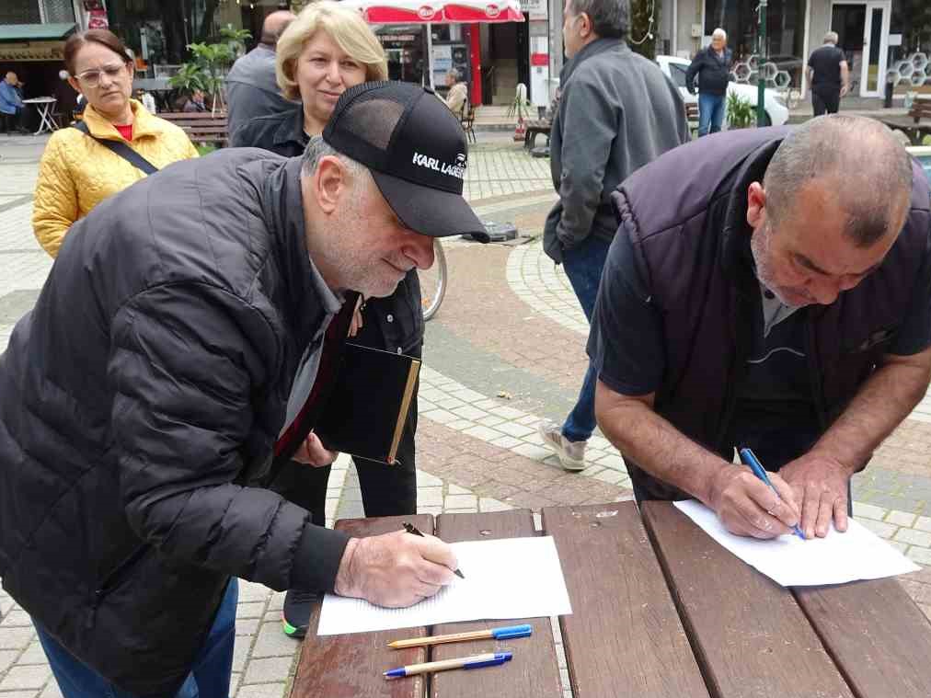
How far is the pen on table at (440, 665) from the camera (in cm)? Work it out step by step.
Edge pixels: (384, 675), (513, 656)
Physical span ≈ 19.9 cm
Apparent span = sqrt((513 - 384)^2 + (675 - 656)^2) = 130 px
Focal length ≈ 1000 px
Distance = focal length * physical span / apparent span = 1000 * 19.9 / 130 = 153.1 cm
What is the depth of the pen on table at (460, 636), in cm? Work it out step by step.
Edge pixels: (389, 646), (533, 629)
Physical span ≈ 23.3 cm
Apparent span = sqrt((533 - 389)^2 + (646 - 629)^2) = 145 px
Distance = focal length * physical span / apparent span = 1000 * 23.3 / 145 = 160.7 cm
